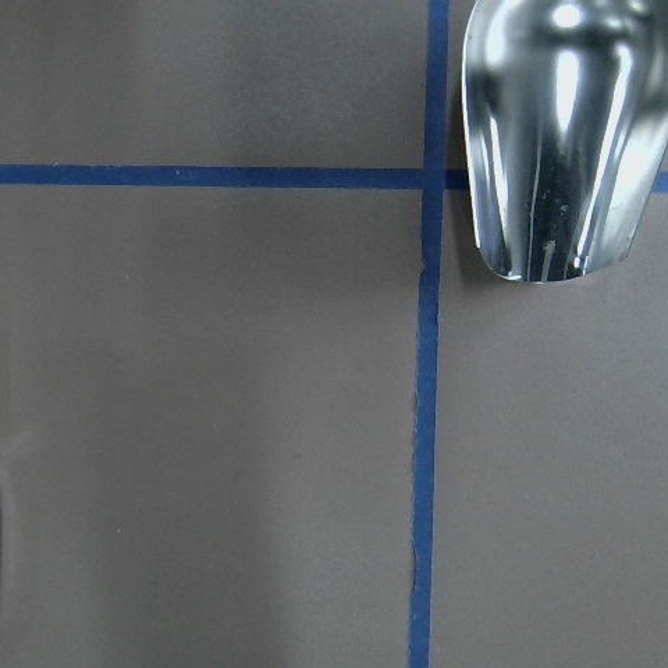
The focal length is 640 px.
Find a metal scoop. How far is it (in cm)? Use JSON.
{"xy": [575, 82], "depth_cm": 28.9}
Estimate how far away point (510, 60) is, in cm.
29.3
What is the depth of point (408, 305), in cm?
32.1
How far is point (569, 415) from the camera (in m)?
0.32
